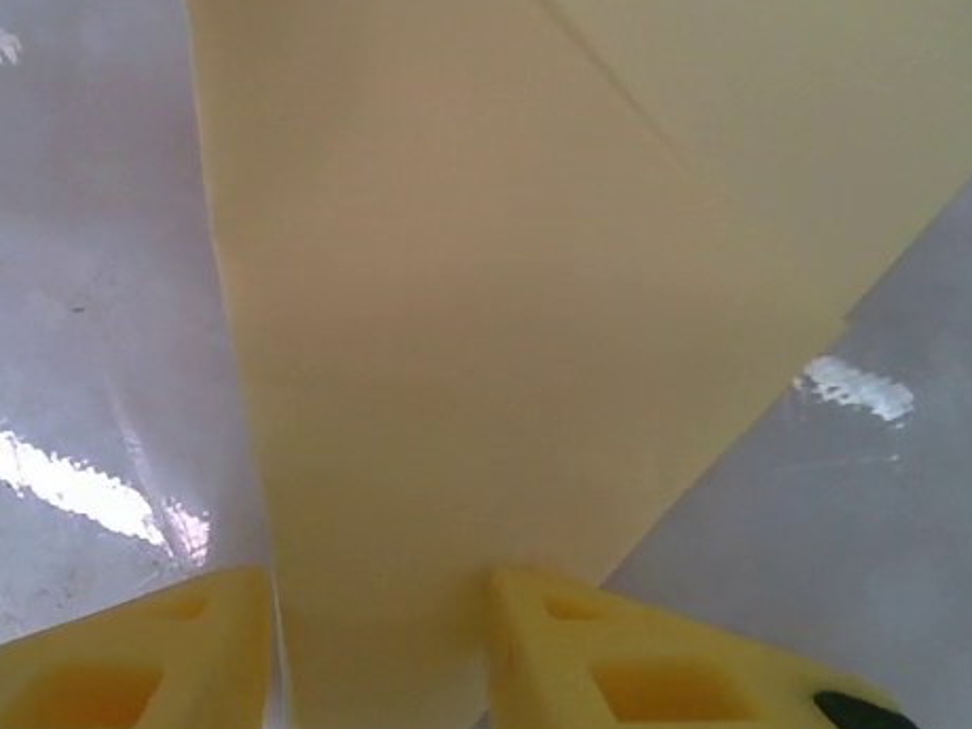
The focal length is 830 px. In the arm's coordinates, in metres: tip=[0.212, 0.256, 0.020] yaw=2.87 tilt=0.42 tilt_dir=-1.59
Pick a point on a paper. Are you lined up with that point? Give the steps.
Paper: at (506, 326)
Going straight down, the gripper lands at: (386, 574)
Error right in the picture ≈ 0.014 m
Error up in the picture ≈ 0.031 m
Picture right, in the arm's axes = (cos(yaw), sin(yaw)) = (cos(2.87), sin(2.87)) = (-0.963, 0.268)
Picture up, in the arm's axes = (-sin(yaw), cos(yaw)) = (-0.268, -0.963)
Move = error right × picture right + error up × picture up = 0.014 × (-0.963, 0.268) + 0.031 × (-0.268, -0.963) = (-0.022, -0.026) m
New position = tip + move = (0.212, 0.256) + (-0.022, -0.026) = (0.190, 0.230) m
Distance to move = √((-0.022)² + (-0.026)²) = 0.034 m
Lined up (within 0.02 m)? 0.034 ≥ 0.02, so no
